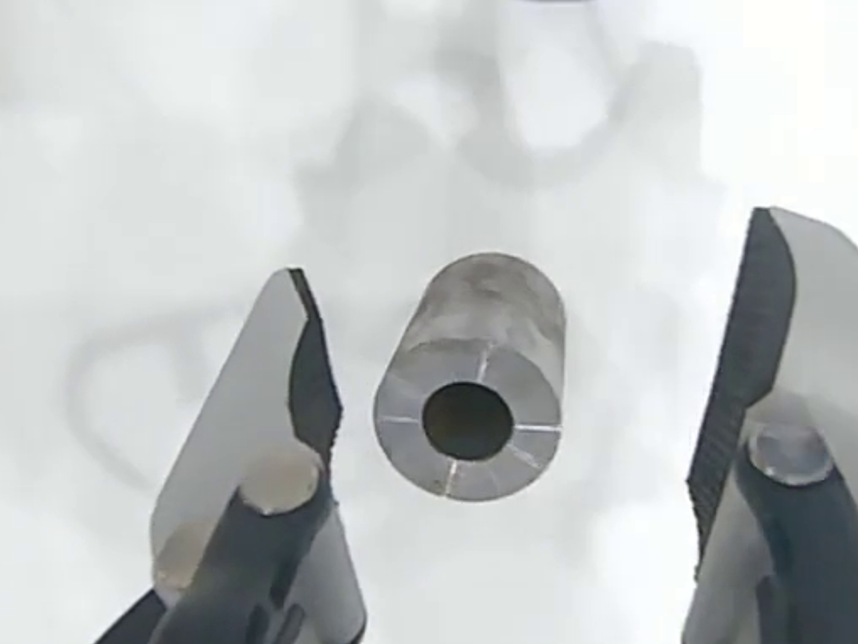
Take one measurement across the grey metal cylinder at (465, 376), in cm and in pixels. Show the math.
Actual size ≈ 3.4 cm
Edge pixels: (385, 373), (562, 380)
Size in the image = √((562 - 385)² + (380 - 373)²) = 177 px
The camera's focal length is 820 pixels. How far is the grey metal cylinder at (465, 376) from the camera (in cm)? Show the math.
Distance = focal length × actual size / size in the image = 820 × 3.4 / 177 = 15.8 cm
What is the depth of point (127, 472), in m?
0.234
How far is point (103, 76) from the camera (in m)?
0.195
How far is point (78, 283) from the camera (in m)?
0.214
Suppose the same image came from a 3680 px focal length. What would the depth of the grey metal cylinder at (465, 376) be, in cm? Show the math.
Distance = focal length × actual size / size in the image = 3680 × 3.4 / 177 = 70.7 cm
